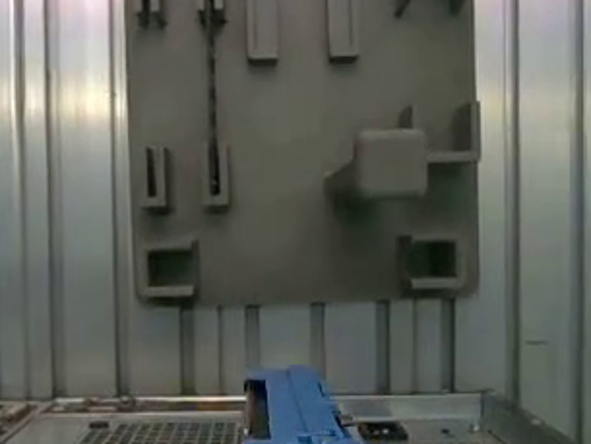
Give me the range from the camera to the point at column 584, row 92. Give it in inches. No need to be exact.
19 inches
what depth is the point at column 477, row 61 at
Give it in inches. No need to be exact.
19 inches
Report the depth value at the point at column 198, row 18. Give it in inches. No need to be exact.
18 inches
